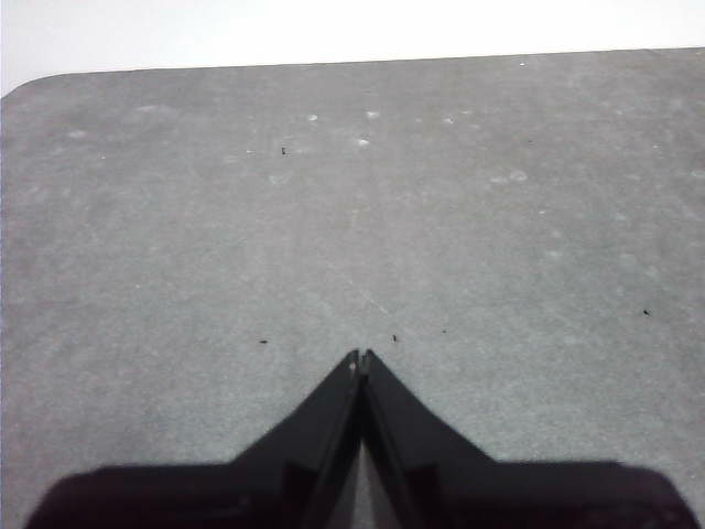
**Question:** farther from camera: point (x=206, y=60) than point (x=58, y=195)?
(A) No
(B) Yes
**Answer:** B

**Question:** How far back from the lens is point (x=362, y=198)?
(A) 40.1 centimetres
(B) 18.2 centimetres
(C) 59.5 centimetres
(D) 27.0 centimetres
**Answer:** A

**Question:** distance from camera to point (x=537, y=376)?
(A) 35.9 centimetres
(B) 50.4 centimetres
(C) 71.0 centimetres
(D) 25.5 centimetres
**Answer:** D

